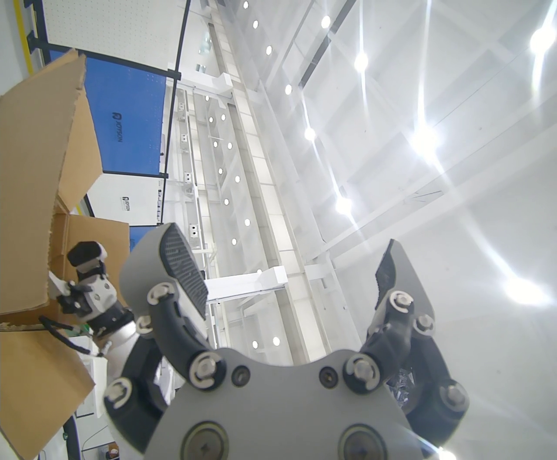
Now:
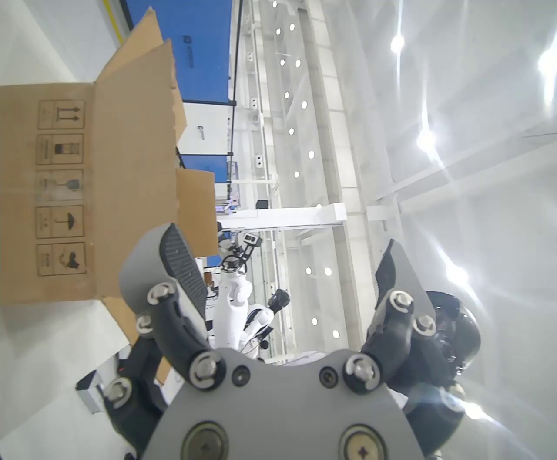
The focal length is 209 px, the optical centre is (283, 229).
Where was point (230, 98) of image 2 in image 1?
[162, 171]
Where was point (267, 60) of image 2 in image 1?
[201, 142]
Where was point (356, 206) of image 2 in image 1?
[295, 268]
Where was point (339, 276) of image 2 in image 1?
[288, 344]
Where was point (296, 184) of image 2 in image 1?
[234, 251]
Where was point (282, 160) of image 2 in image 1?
[219, 229]
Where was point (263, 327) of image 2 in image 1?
hidden
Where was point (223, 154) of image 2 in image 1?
[152, 225]
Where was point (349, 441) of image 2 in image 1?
on the gripper
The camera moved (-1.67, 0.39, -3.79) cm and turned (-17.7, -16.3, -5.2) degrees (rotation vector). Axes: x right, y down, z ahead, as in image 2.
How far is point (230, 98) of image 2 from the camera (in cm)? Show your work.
In image 1: (162, 171)
Lens distortion: small
Corrected for the turn = (162, 171) rotated by (17.7, 16.3, 5.2) degrees = (229, 95)
Disparity in y = 95 - 98 = -3 px, too small to triangulate
Depth by eye ~ 271.2 cm
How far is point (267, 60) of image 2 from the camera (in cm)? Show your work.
In image 1: (201, 142)
Lens distortion: too large to triangulate
Depth by eye ~ 706.3 cm
